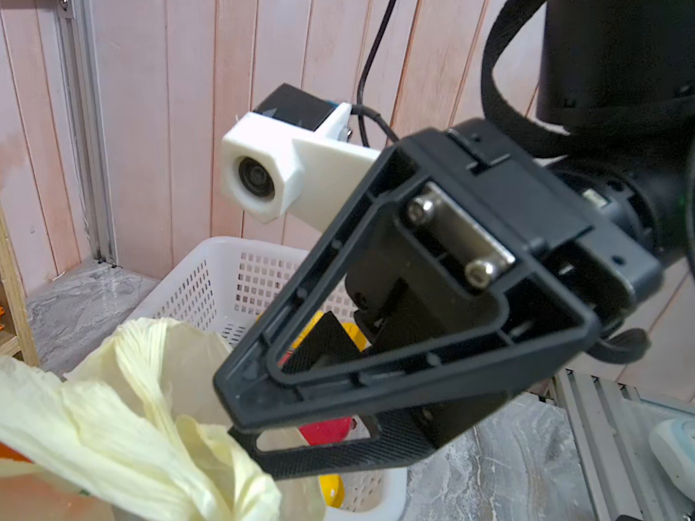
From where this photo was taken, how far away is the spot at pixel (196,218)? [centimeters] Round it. 67 centimeters
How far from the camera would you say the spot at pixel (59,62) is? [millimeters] 570 millimeters
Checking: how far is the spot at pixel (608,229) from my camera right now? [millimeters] 127 millimeters
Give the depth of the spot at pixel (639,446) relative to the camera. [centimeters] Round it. 55 centimeters
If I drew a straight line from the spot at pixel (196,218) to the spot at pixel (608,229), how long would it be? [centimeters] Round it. 63 centimeters
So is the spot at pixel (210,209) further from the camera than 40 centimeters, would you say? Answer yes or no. yes
